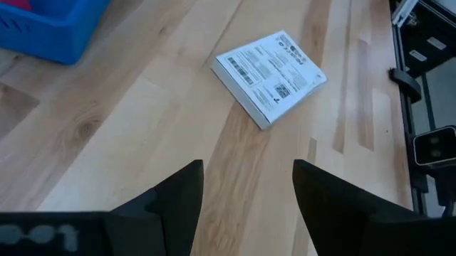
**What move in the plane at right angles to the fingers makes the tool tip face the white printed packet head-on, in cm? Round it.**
3 to the right, then 3 up

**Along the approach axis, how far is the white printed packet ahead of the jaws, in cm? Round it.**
16

